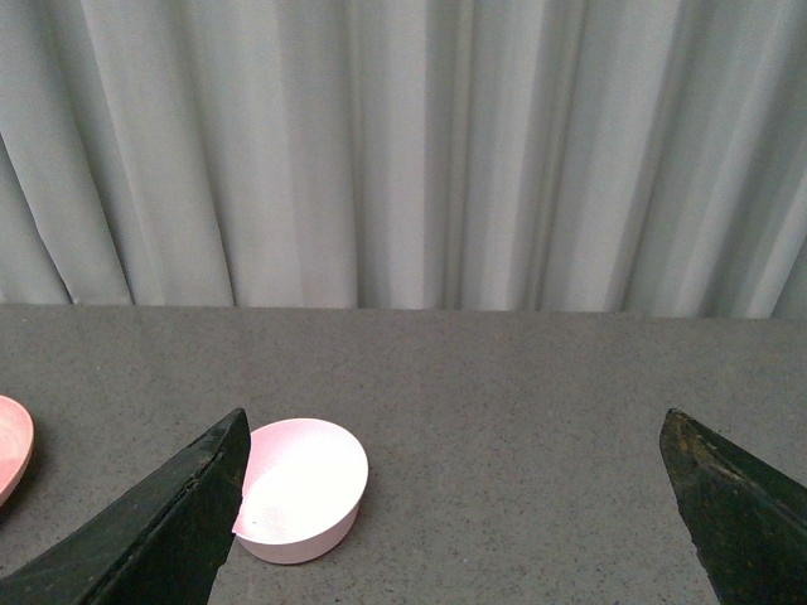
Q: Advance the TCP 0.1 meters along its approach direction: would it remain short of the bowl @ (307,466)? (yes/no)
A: yes
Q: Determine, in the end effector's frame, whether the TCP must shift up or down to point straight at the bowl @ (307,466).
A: down
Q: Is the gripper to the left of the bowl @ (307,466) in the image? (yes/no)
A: no
